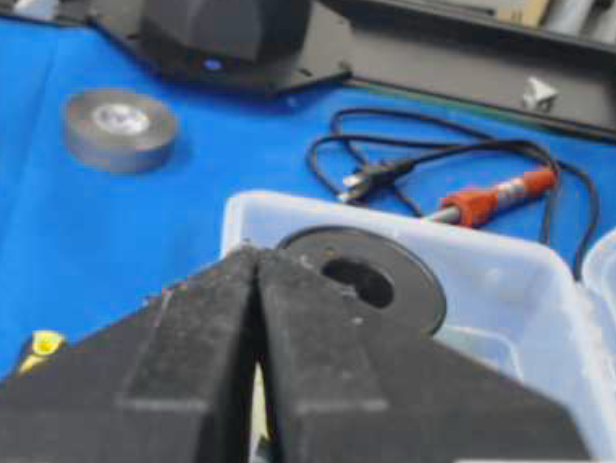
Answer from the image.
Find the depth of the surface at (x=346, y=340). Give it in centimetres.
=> 11.7 centimetres or so.
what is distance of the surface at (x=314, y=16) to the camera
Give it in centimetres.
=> 80.7 centimetres or so.
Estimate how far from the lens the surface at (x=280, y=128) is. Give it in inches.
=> 27.5 inches from the camera.
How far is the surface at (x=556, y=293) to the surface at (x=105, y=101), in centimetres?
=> Around 30.6 centimetres.
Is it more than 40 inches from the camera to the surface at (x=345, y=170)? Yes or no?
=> no
